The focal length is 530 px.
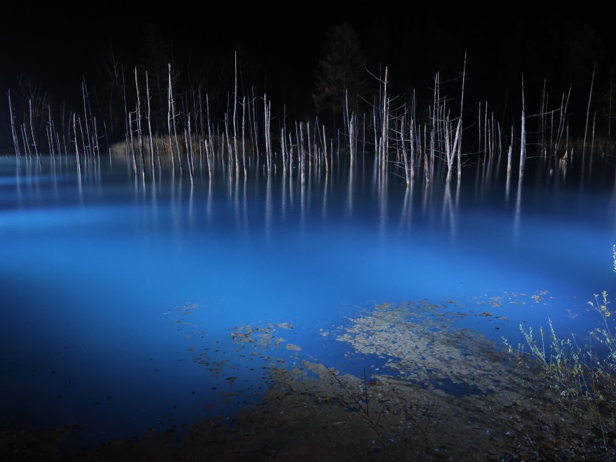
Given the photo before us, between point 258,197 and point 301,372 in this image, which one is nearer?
point 301,372

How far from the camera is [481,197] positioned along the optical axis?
44.6ft

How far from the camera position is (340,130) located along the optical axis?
37.1 meters

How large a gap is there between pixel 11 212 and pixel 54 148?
2863 cm

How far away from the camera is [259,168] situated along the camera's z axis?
892 inches

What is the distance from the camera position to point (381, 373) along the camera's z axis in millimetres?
3965

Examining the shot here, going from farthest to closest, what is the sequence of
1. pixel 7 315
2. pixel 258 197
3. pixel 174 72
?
pixel 174 72 → pixel 258 197 → pixel 7 315

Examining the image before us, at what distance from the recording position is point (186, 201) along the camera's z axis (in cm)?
1305

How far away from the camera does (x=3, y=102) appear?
44665mm

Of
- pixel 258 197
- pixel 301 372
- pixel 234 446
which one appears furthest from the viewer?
pixel 258 197

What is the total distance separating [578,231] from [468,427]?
296 inches

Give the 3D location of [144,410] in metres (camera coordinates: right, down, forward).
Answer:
(-1.10, 1.20, 3.54)

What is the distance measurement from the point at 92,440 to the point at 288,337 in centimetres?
194

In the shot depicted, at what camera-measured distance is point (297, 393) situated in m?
3.70

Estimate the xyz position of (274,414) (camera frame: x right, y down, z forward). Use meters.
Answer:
(-0.21, 1.19, 3.42)

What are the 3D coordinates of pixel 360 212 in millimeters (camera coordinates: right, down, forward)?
(1157, -416, 11590)

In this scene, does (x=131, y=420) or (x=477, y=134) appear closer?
(x=131, y=420)

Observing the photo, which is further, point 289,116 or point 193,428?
point 289,116

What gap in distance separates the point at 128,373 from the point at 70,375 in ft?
1.43

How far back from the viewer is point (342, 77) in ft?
115

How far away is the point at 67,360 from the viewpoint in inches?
170

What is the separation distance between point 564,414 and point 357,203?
9.71 metres

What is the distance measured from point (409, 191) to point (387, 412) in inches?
459
